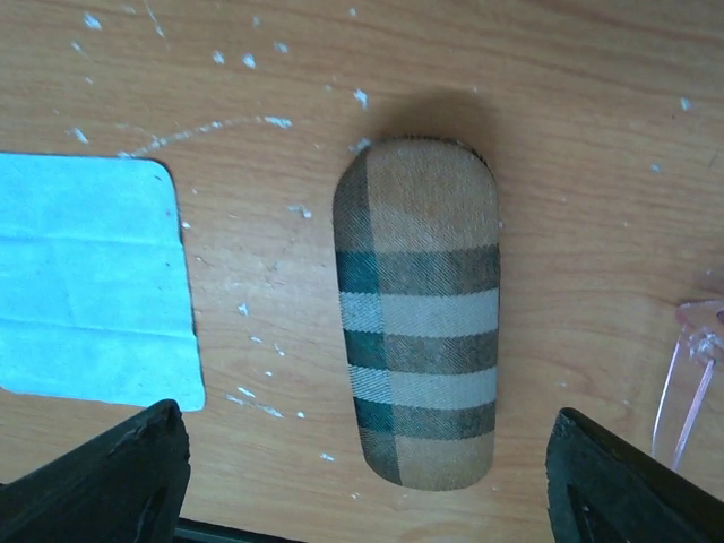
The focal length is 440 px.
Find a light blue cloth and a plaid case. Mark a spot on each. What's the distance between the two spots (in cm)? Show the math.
Light blue cloth: at (96, 325), depth ≈ 23.2 cm
Plaid case: at (415, 200), depth ≈ 14.9 cm
Difference in the image plane ≈ 16.7 cm
Depth difference = 23.2 − 14.9 = 8.3 cm
Distance = √(difference in the image plane² + depth difference²) = √(16.7² + 8.3²) = 18.6 cm
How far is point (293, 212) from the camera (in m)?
0.192
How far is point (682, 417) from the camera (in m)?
0.207
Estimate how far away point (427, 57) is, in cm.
16.0
